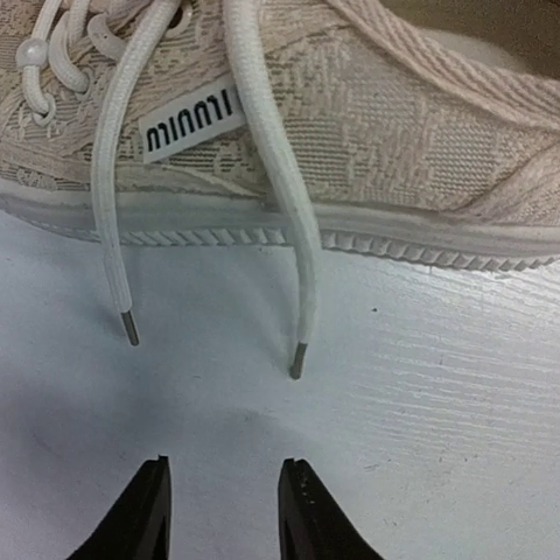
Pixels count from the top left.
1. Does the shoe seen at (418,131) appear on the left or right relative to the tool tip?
Right
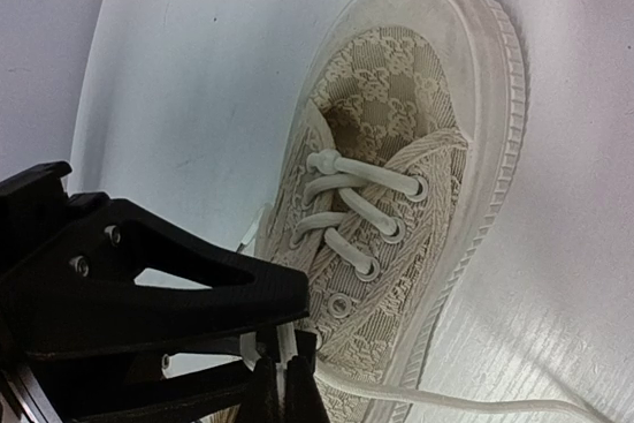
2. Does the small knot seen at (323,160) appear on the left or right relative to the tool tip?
Right
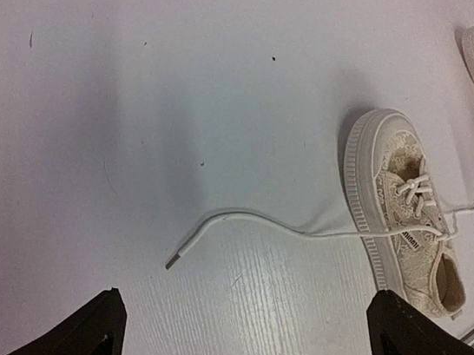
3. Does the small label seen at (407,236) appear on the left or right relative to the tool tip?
Right
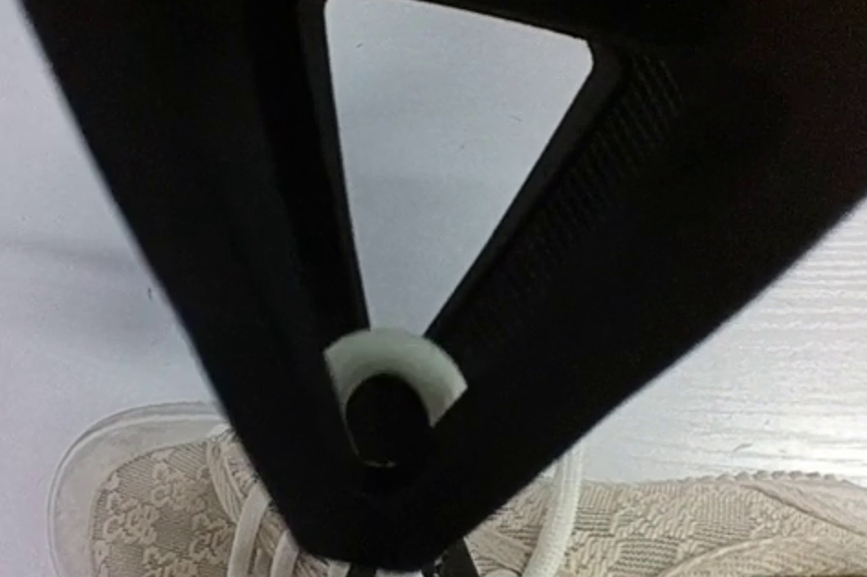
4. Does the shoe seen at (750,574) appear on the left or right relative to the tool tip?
Right
